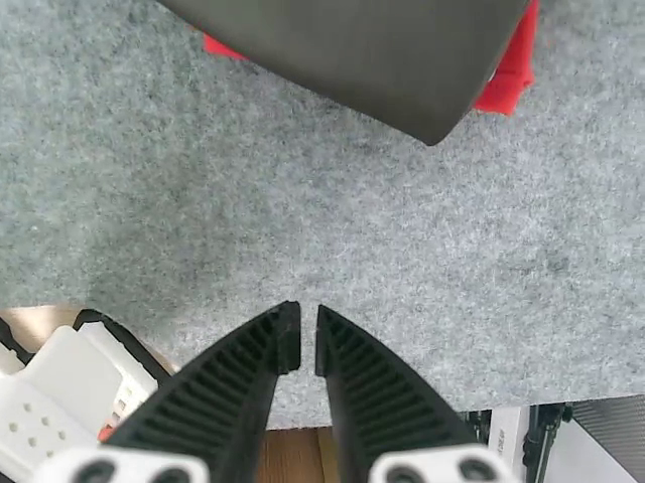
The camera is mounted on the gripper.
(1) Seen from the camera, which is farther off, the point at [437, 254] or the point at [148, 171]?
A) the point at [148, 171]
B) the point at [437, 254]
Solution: B
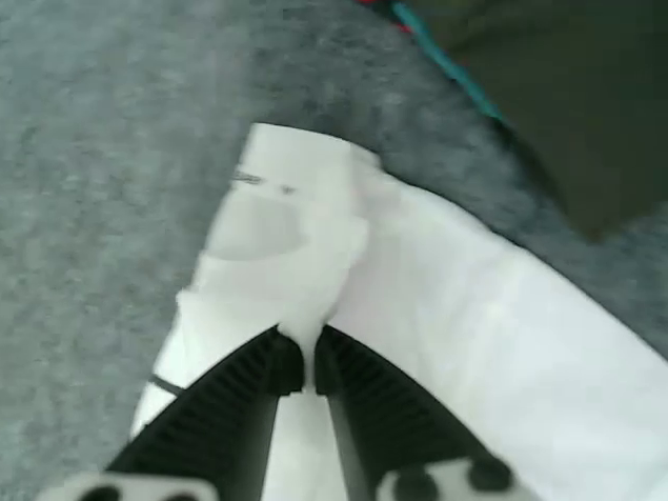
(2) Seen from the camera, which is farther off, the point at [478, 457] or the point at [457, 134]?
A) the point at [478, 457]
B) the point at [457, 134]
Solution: B
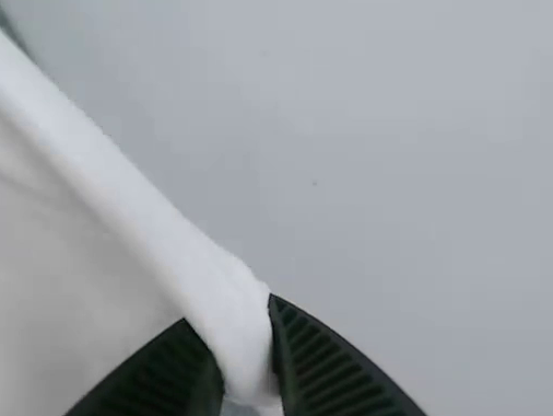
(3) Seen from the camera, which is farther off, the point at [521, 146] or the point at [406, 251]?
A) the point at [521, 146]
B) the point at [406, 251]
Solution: B
